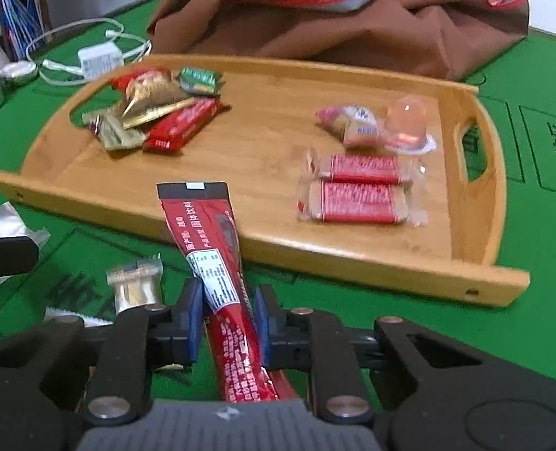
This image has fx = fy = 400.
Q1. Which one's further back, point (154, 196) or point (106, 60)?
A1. point (106, 60)

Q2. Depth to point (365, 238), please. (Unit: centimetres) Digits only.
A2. 24.5

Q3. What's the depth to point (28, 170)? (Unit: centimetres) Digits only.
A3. 27.7

